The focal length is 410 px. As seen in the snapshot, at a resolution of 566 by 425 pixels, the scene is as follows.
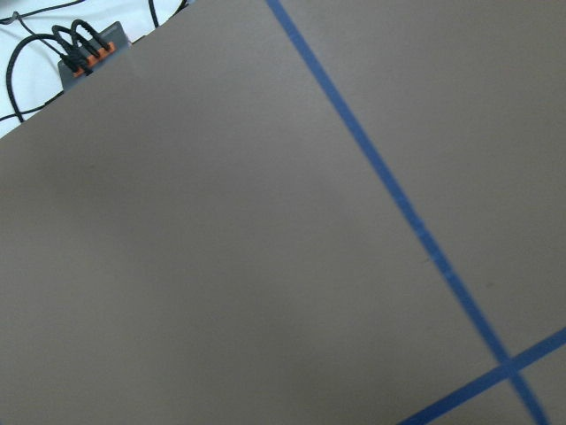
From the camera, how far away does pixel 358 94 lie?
34.6cm

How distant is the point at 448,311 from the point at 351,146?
151 millimetres

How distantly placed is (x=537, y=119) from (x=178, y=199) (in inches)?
11.88

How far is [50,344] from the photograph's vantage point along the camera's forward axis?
35.9cm

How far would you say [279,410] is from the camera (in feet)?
1.063

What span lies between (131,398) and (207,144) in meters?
0.224

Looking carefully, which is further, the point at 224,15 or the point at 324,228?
the point at 224,15

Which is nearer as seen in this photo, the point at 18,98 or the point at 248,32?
the point at 248,32

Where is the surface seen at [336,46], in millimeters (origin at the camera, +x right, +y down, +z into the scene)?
(45, -143, 354)

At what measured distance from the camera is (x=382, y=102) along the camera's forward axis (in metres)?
0.343

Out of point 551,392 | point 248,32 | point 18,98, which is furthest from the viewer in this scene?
point 18,98

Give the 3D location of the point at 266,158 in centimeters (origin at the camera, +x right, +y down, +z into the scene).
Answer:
(-1.5, -4.6, 35.2)

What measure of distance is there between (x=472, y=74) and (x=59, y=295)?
40.1 cm

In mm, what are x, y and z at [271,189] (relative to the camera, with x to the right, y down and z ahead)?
(-11, -18, 347)

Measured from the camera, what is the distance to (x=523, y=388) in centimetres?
30.1

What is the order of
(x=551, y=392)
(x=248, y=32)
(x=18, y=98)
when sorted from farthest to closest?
1. (x=18, y=98)
2. (x=248, y=32)
3. (x=551, y=392)

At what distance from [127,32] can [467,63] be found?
37.0cm

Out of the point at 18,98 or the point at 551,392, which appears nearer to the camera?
the point at 551,392

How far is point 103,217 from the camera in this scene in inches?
14.45

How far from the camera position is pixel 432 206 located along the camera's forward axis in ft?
1.070

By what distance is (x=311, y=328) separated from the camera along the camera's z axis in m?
0.329

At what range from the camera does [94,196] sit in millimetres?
371

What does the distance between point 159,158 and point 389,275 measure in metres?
0.222
